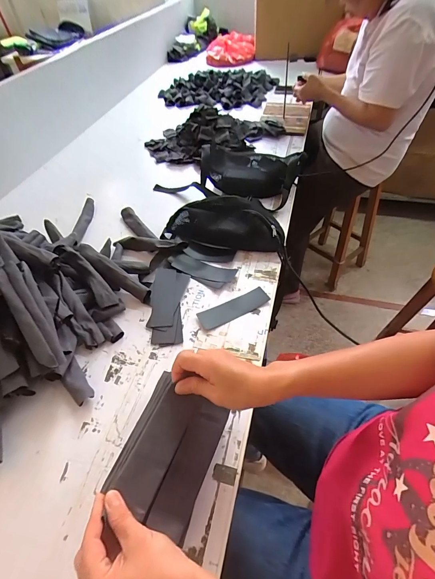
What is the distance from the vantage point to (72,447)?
0.477 metres

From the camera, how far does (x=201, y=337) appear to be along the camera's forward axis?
59.4 centimetres

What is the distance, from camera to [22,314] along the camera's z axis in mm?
487

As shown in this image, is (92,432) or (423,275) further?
(423,275)

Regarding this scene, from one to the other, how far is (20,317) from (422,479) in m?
0.532

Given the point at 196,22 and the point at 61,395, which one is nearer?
the point at 61,395

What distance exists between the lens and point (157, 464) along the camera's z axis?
1.200ft

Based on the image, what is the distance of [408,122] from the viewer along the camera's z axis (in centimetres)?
97.1

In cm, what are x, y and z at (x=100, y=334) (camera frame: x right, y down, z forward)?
(-22.2, 8.6, 59.5)

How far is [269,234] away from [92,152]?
75.6cm

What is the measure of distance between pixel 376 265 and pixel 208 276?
1423 mm

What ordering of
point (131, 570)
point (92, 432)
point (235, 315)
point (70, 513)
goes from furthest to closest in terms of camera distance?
point (235, 315), point (92, 432), point (70, 513), point (131, 570)

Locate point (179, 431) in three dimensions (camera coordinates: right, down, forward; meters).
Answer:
(-0.048, 0.180, 0.395)

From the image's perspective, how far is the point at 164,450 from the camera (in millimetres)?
377

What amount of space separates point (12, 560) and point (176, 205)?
2.665ft

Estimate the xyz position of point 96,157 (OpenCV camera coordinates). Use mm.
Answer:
(-420, -457, 1085)

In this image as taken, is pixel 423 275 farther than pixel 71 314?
Yes

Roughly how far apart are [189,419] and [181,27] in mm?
2002

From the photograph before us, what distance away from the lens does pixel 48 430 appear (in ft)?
1.617

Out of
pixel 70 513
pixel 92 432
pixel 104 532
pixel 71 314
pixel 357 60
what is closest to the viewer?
pixel 104 532

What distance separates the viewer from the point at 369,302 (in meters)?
1.610

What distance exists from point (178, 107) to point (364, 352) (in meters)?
1.338

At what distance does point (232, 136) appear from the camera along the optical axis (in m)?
1.017
